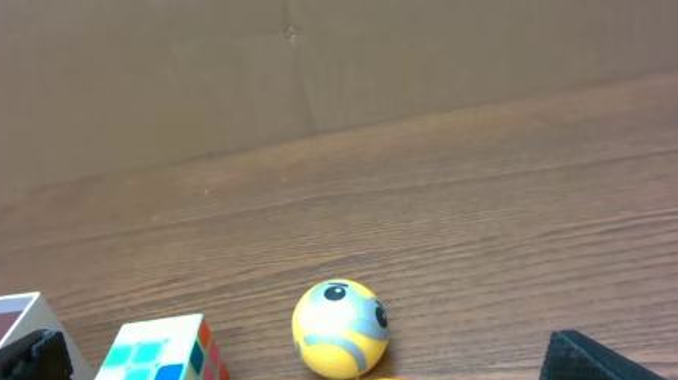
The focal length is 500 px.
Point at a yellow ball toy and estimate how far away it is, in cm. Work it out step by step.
Location: (339, 314)
Edge pixels: (340, 279), (340, 379)
Apparent size = 379 − 279 = 100 px
Actual size ≈ 5.6 cm
Depth = focal length × actual size ÷ apparent size = 500 × 5.6 ÷ 100 = 28.0 cm
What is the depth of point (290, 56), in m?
0.589
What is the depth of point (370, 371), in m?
0.305
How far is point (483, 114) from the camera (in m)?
0.565
